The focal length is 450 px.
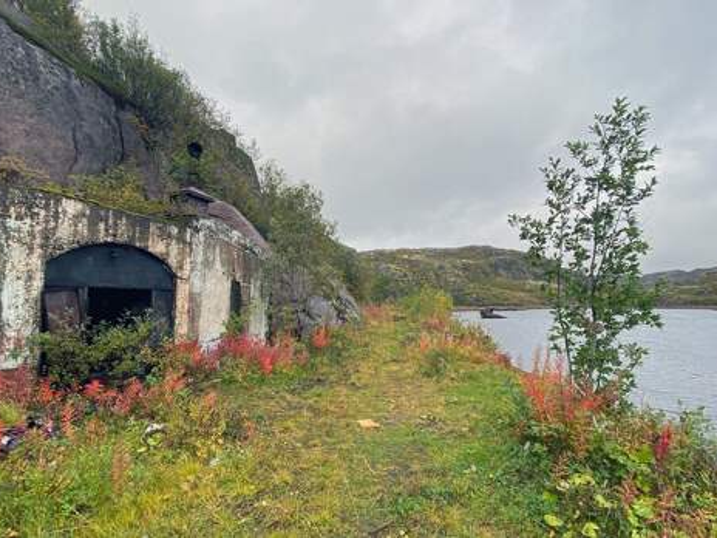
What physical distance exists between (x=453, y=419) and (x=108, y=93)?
14.8 m

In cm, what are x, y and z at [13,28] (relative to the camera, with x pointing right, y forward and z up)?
(-920, 1190, 640)

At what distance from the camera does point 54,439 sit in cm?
522

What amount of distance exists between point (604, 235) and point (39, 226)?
883 centimetres

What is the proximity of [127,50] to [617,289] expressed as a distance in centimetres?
1734

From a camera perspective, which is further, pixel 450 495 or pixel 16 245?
pixel 16 245

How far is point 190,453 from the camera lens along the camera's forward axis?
5.57 metres

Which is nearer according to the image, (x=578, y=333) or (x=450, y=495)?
(x=450, y=495)

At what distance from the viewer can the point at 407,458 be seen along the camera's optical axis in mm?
5840

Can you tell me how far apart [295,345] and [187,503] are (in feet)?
24.3

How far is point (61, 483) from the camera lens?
4196 millimetres

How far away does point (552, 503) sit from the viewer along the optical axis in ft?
14.6

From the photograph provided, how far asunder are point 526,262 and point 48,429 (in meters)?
6.93

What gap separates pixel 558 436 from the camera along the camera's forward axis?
5.30 metres

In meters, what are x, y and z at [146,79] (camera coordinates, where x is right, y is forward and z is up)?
(-7.69, 16.20, 6.85)

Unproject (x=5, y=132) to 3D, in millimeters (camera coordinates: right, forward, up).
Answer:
(-8887, 11238, 3442)

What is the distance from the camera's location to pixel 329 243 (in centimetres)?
2298

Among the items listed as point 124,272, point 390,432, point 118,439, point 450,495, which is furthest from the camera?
point 124,272

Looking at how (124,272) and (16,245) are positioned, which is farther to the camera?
(124,272)

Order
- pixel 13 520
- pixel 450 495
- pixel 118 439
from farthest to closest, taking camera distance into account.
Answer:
pixel 118 439, pixel 450 495, pixel 13 520

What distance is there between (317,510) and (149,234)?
654cm

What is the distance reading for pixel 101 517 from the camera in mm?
4039

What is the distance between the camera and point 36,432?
16.9ft
